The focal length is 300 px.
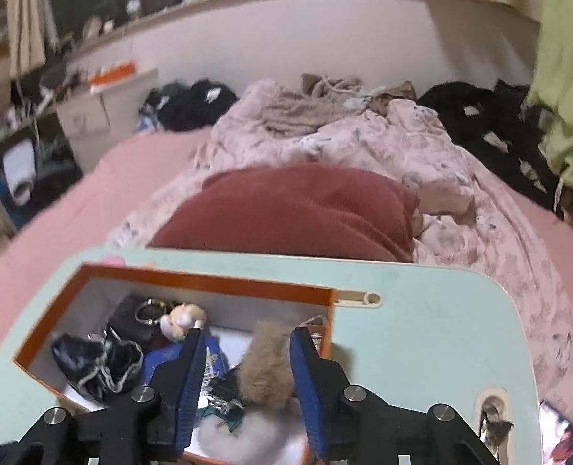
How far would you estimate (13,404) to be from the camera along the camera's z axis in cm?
18.1

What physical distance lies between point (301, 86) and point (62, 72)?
5.182 feet

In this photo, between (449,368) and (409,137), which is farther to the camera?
(409,137)

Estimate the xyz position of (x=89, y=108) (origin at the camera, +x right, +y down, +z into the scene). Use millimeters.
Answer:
(-890, -615, 1092)

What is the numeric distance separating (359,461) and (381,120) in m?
1.013

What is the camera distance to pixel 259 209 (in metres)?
0.375

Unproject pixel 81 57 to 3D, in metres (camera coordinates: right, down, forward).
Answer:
(-1.227, -1.166, 1.331)

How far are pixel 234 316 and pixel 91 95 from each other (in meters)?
1.349

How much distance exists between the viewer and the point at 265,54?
116.8 centimetres

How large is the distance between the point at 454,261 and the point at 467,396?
347 millimetres

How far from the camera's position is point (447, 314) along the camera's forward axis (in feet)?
0.830

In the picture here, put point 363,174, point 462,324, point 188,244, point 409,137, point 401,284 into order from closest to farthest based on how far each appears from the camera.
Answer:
point 462,324, point 401,284, point 188,244, point 363,174, point 409,137

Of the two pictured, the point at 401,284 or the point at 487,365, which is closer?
the point at 487,365

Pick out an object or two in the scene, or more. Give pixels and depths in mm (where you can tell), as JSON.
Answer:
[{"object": "tan fur pompom", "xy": [267, 367]}, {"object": "orange cardboard box", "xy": [198, 281], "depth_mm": 235}, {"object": "black drawstring pouch", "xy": [96, 362], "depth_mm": 201}]

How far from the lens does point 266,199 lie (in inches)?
15.15

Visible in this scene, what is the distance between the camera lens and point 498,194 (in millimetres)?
623

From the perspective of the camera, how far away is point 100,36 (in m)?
1.235

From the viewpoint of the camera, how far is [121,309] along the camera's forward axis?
0.826ft
